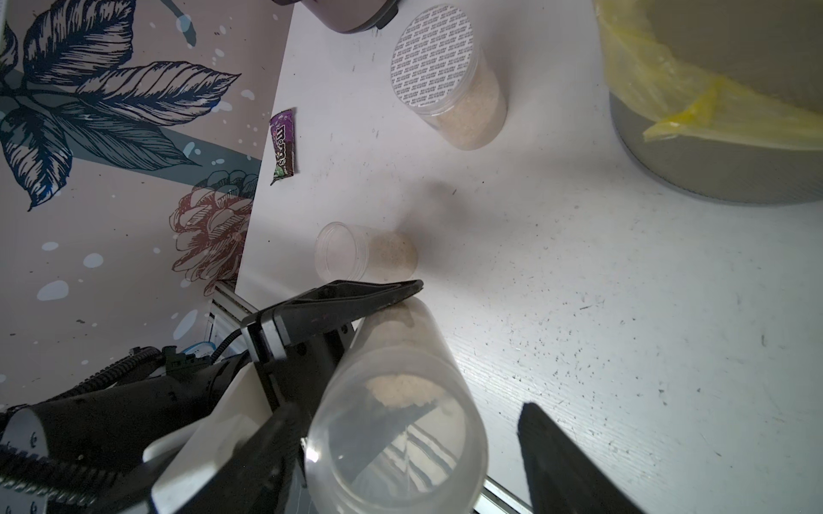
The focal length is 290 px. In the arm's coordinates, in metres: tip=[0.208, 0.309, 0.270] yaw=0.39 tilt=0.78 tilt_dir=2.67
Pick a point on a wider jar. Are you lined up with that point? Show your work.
Wider jar: pixel (444, 79)
Where the gripper would land if lowered straight down: (411, 418)
Gap right in the image ≈ -0.049 m, ignoring height (the point only appears right of the landing spot because of the viewpoint)
Gap up in the image ≈ 0.205 m
Image right, in the arm's axes = (cos(yaw), sin(yaw)) = (cos(0.39), sin(0.39)) = (0.925, 0.380)
Image up, in the arm's axes = (-sin(yaw), cos(yaw)) = (-0.380, 0.925)
Move = gap right * image right + gap up * image up = -0.049 * (0.925, 0.380) + 0.205 * (-0.380, 0.925) = (-0.123, 0.171) m
Target = tip + move = (0.208, 0.309) + (-0.123, 0.171) = (0.085, 0.480) m
Distance to move = sqrt((-0.123)^2 + 0.171^2) = 0.211 m
Lined up (within 0.02 m)? 0.211 >= 0.02, so no
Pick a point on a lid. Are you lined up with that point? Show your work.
Lid: pixel (435, 45)
Where the gripper would land if lowered straight down: (411, 418)
Gap right in the image ≈ -0.056 m, ignoring height (the point only appears right of the landing spot because of the viewpoint)
Gap up in the image ≈ 0.236 m
Image right, in the arm's axes = (cos(yaw), sin(yaw)) = (cos(0.39), sin(0.39)) = (0.925, 0.380)
Image up, in the arm's axes = (-sin(yaw), cos(yaw)) = (-0.380, 0.925)
Move = gap right * image right + gap up * image up = -0.056 * (0.925, 0.380) + 0.236 * (-0.380, 0.925) = (-0.141, 0.197) m
Target = tip + move = (0.208, 0.309) + (-0.141, 0.197) = (0.067, 0.506) m
Distance to move = sqrt((-0.141)^2 + 0.197^2) = 0.242 m
Lined up (within 0.02 m)? 0.242 >= 0.02, so no
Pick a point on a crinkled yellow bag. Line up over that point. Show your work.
Crinkled yellow bag: pixel (692, 102)
Where the gripper would land if lowered straight down: (411, 418)
Gap right in the image ≈ 0.092 m
Gap up in the image ≈ 0.116 m
Image right, in the arm's axes = (cos(yaw), sin(yaw)) = (cos(0.39), sin(0.39)) = (0.925, 0.380)
Image up, in the arm's axes = (-sin(yaw), cos(yaw)) = (-0.380, 0.925)
Move = gap right * image right + gap up * image up = 0.092 * (0.925, 0.380) + 0.116 * (-0.380, 0.925) = (0.041, 0.142) m
Target = tip + move = (0.208, 0.309) + (0.041, 0.142) = (0.249, 0.451) m
Distance to move = sqrt(0.041^2 + 0.142^2) = 0.148 m
Lined up before moving (within 0.02 m)? 0.148 >= 0.02, so no
